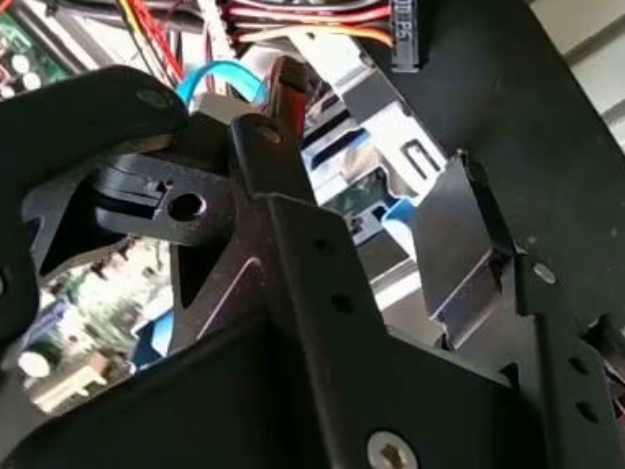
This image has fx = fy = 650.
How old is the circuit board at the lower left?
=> Can't tell from the photo.
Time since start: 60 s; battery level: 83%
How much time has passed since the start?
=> 60 s
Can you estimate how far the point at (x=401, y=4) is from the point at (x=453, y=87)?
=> It's about 3.0 cm.
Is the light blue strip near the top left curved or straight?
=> Curved
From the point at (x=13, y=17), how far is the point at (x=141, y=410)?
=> It comes to 30.2 cm.
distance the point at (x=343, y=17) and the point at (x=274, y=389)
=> Roughly 9.3 cm.
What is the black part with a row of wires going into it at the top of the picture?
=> A wire connector
